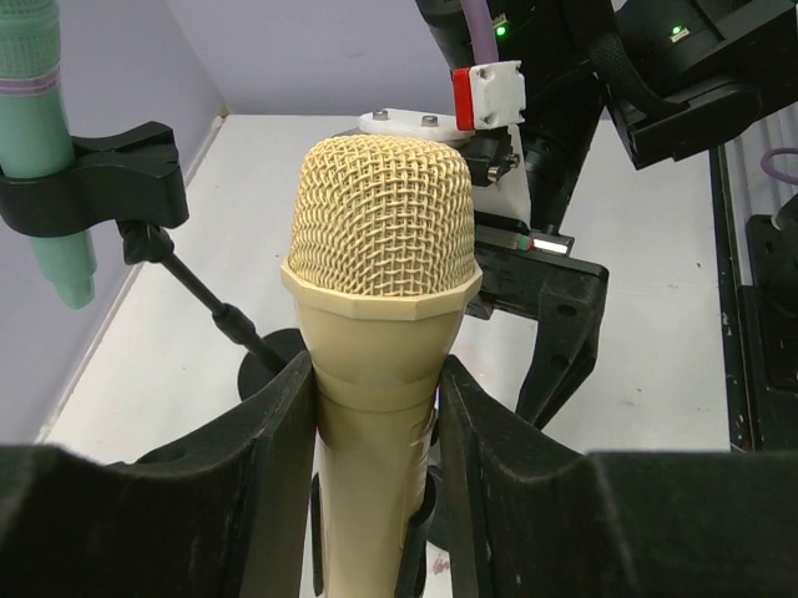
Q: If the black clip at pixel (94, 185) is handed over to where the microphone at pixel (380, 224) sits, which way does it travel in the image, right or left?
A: right
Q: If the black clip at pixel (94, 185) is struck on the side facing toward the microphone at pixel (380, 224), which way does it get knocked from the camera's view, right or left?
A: left
